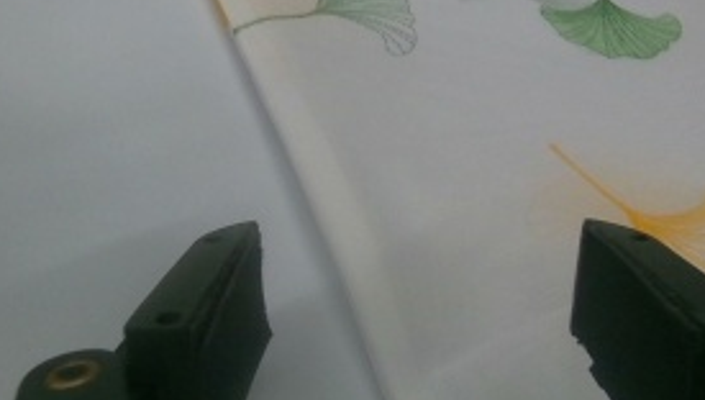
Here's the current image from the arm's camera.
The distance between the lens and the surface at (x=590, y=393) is 12.0 cm.
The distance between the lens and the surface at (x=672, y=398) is 7.0 cm.
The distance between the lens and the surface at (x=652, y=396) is 7.4 cm.
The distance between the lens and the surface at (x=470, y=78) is 17.1 cm.
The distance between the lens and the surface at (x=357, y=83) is 16.2 cm.
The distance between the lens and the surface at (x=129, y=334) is 6.7 cm.
